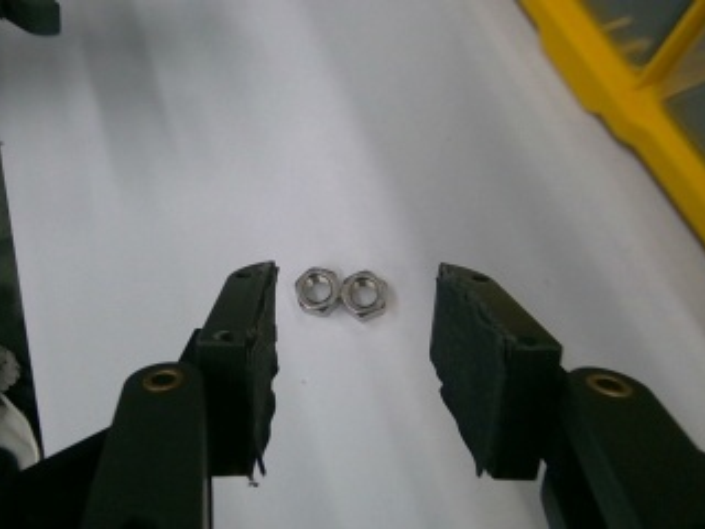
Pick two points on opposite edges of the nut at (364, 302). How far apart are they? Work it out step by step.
True size ≈ 2.4 cm
Edges: (364, 272), (364, 320)
Apparent size = 320 - 272 = 48 px
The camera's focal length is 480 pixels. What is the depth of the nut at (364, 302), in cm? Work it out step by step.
Distance = focal length * true size / apparent size = 480 * 2.4 / 48 = 24.0 cm
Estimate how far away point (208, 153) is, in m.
0.284
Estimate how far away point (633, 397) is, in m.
0.064
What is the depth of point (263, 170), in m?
0.273
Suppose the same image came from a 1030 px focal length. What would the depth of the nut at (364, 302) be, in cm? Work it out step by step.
Distance = focal length * true size / apparent size = 1030 * 2.4 / 48 = 51.5 cm
